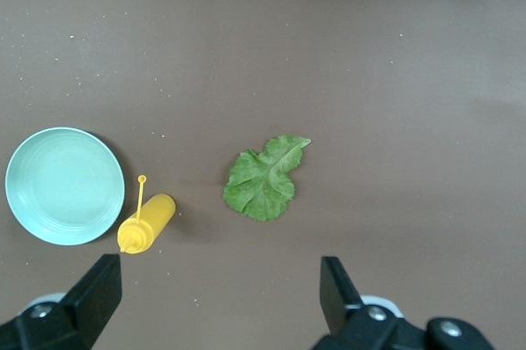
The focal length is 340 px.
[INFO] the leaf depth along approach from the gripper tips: 0.404 m
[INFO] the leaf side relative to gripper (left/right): right
